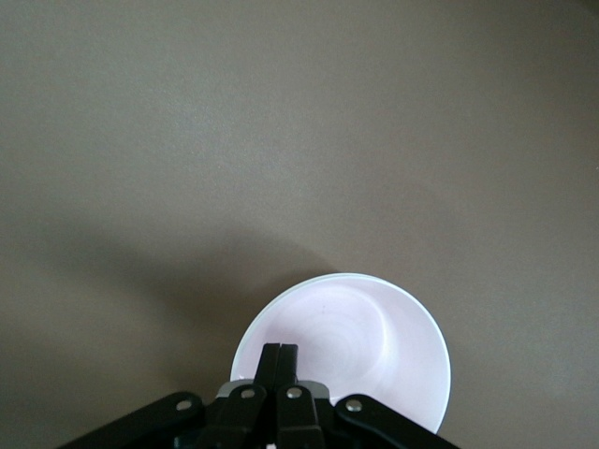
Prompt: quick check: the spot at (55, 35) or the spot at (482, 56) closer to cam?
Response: The spot at (55, 35).

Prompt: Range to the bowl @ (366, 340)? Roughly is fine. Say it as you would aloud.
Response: Nine inches.

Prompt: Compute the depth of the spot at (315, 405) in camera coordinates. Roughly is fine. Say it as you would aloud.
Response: Five inches.

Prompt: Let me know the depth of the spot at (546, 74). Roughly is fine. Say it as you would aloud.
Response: Ten inches.

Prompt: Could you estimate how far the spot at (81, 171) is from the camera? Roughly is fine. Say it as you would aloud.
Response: Eight inches.

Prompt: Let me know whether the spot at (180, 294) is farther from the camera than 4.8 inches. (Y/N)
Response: Y.

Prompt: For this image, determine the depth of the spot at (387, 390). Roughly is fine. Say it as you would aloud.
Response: Nine inches.

